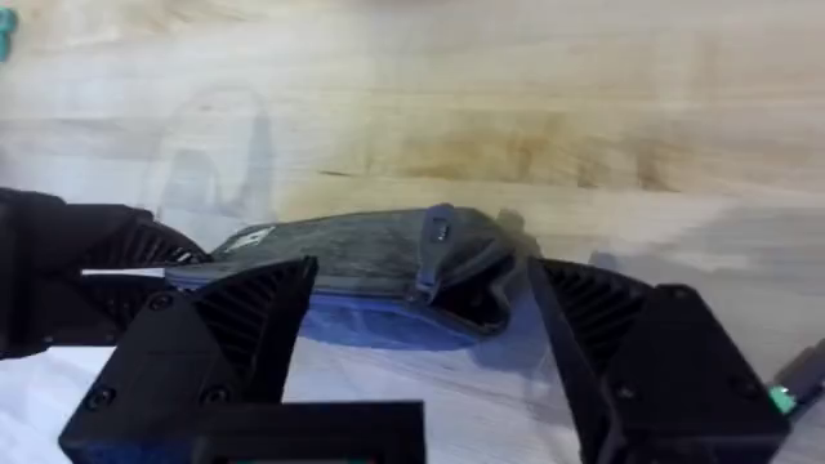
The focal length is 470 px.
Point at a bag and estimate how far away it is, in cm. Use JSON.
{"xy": [419, 264], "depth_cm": 23.7}
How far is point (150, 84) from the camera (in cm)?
49.9
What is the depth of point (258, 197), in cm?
40.5
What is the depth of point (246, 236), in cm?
33.8
